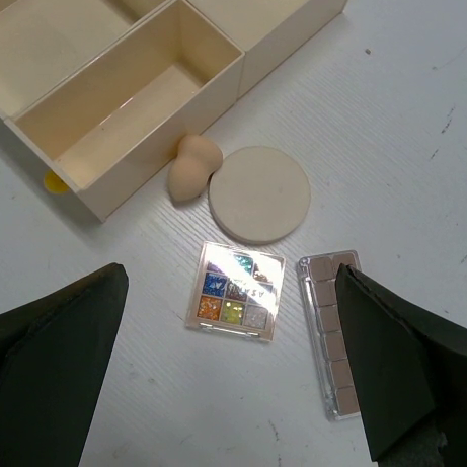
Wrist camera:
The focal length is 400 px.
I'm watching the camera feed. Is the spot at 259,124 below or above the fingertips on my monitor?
above
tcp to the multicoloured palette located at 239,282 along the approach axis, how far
9.3 centimeters
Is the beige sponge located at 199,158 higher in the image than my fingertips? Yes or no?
yes
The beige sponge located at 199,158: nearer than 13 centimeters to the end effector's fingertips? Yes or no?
no
